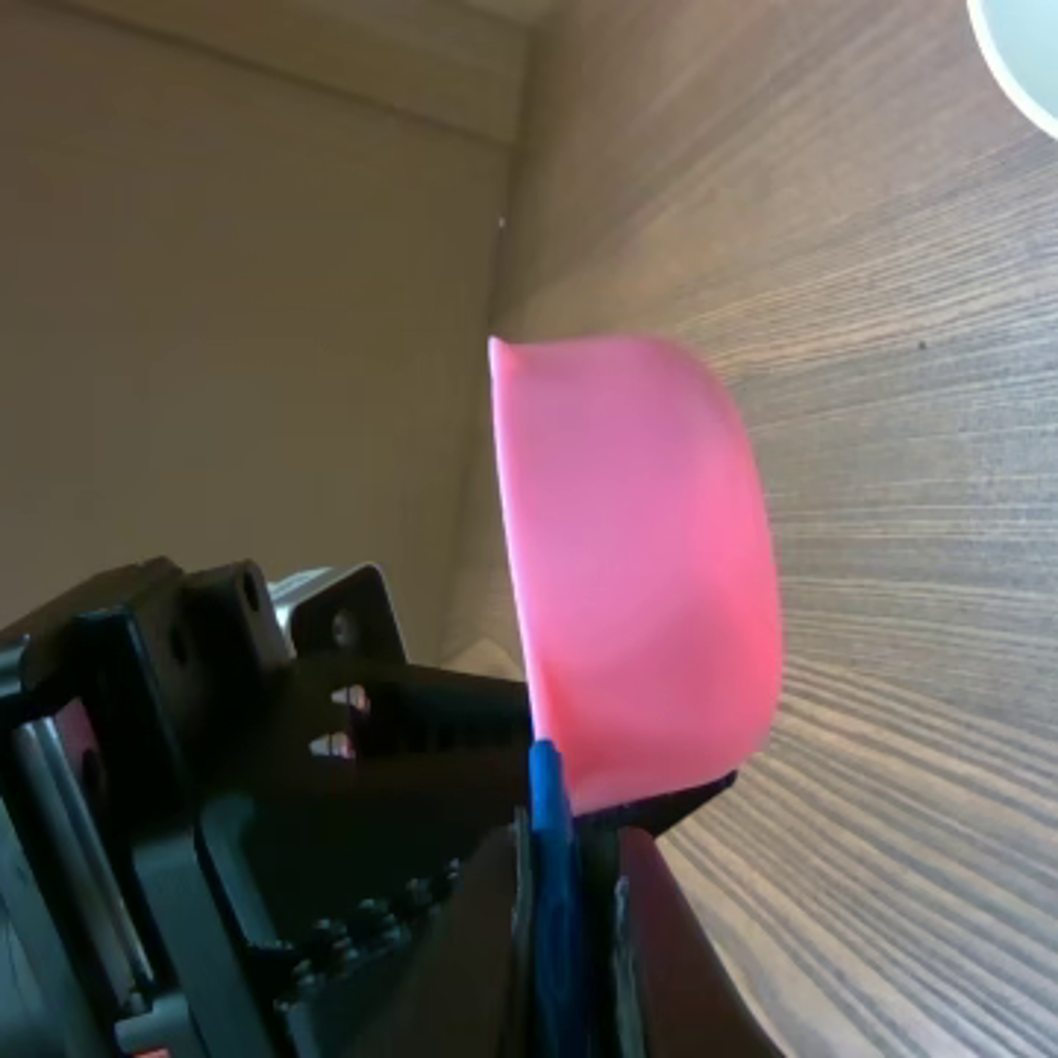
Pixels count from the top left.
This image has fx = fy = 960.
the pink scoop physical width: 3.6 centimeters.
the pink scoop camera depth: 12.4 centimeters.
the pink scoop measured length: 6.5 centimeters.
